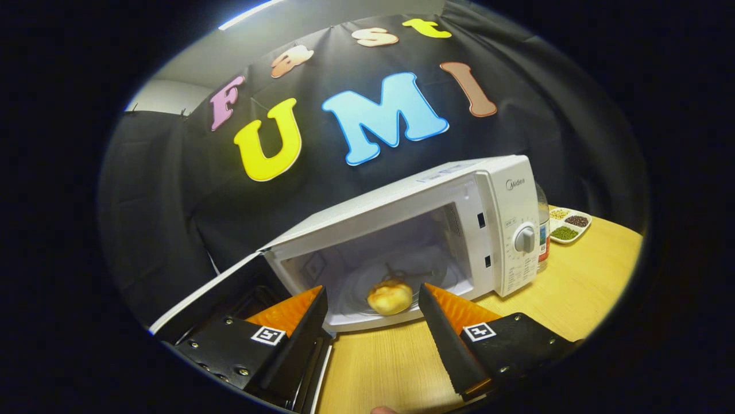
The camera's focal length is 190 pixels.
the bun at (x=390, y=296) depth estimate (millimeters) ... 254
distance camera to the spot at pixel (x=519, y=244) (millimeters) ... 185
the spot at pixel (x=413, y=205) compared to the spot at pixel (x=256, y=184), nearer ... spot at pixel (x=413, y=205)
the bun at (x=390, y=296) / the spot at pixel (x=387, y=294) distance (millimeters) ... 7
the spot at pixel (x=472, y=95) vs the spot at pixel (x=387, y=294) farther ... spot at pixel (x=472, y=95)
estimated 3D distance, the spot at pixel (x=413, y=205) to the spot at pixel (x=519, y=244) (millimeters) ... 157
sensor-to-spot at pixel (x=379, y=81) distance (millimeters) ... 488
